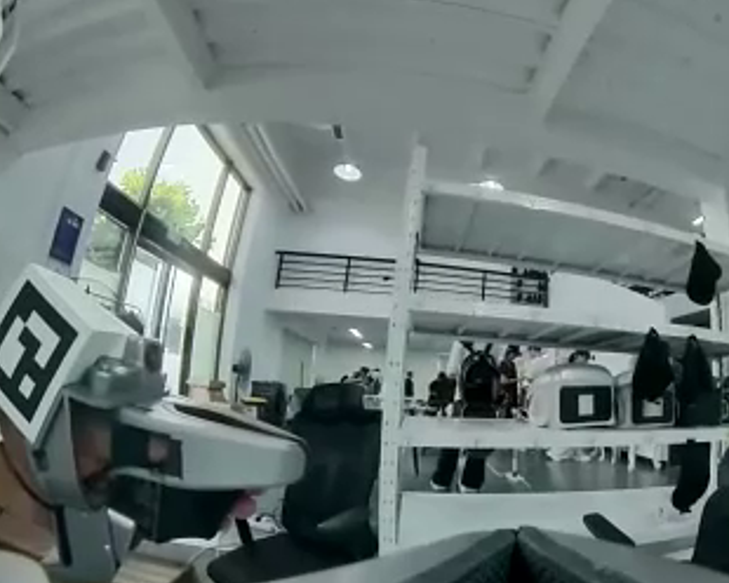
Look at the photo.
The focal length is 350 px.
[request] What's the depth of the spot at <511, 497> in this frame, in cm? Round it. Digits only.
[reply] 136
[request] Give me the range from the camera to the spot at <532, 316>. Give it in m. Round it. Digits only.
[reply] 1.06
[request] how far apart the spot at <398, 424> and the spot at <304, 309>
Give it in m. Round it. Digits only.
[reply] 6.17
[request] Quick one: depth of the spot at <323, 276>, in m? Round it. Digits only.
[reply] 7.19
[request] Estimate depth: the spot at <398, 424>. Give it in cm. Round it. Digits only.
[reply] 103
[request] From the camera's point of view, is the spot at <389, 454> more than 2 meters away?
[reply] No
